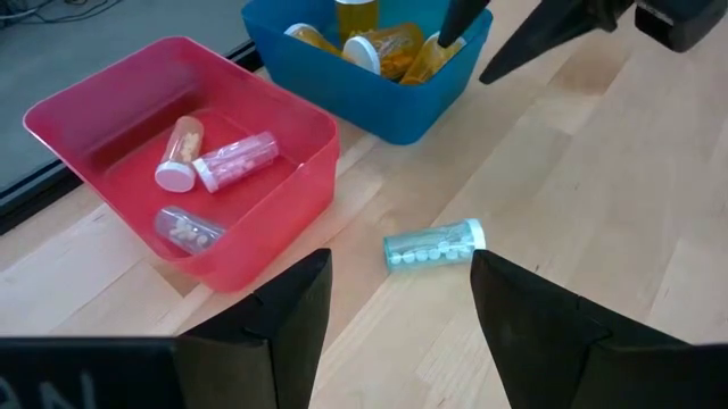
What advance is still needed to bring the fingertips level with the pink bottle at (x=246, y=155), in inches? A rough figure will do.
7 in or so.
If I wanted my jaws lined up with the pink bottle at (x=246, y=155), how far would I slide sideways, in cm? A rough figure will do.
My estimate is 10 cm to the left.
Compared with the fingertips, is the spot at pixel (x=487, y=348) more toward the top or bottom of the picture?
The spot at pixel (x=487, y=348) is closer to the bottom edge than the fingertips.
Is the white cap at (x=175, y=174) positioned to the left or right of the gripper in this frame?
Left for the white cap at (x=175, y=174).
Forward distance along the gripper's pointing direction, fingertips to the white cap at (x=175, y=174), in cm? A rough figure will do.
About 17 cm.
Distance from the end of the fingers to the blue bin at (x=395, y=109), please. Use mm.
approx 199 mm
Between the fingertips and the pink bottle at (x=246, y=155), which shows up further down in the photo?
In the photo, the fingertips appear further down.
